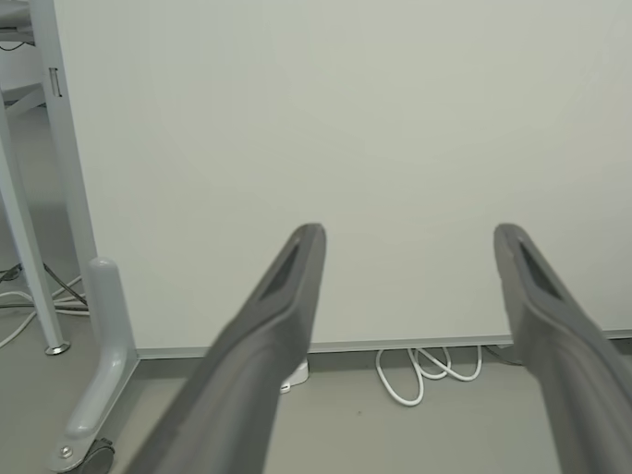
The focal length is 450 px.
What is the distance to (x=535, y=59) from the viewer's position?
55.9 centimetres

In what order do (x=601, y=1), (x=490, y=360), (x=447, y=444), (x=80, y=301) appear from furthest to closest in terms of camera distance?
1. (x=80, y=301)
2. (x=490, y=360)
3. (x=447, y=444)
4. (x=601, y=1)

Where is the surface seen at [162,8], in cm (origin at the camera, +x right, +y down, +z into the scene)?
(-18.3, -27.5, 57.5)

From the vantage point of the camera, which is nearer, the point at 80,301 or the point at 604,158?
the point at 604,158

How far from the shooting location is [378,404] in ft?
2.522

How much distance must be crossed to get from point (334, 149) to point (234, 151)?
0.441ft

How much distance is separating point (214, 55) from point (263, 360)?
58.3 cm

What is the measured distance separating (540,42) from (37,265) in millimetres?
882

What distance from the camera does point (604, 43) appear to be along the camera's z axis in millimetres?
542

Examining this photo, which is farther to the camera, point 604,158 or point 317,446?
point 317,446

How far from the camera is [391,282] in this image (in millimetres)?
730

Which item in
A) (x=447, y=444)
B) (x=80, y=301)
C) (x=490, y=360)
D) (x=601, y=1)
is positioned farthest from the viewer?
(x=80, y=301)

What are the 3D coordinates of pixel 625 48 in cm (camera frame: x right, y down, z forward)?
(42.7, -26.5, 54.1)

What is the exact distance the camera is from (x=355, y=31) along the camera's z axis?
1.856 feet

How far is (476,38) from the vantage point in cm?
55.5

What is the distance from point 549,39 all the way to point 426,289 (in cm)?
42.4

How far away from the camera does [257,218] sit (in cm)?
69.2

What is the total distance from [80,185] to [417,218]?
46.4 centimetres

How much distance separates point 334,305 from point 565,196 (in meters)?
0.410

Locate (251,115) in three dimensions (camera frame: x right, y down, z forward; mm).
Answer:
(-83, -161, 625)

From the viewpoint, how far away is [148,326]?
2.581 feet

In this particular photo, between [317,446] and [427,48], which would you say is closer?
[427,48]

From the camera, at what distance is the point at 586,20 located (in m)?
0.531
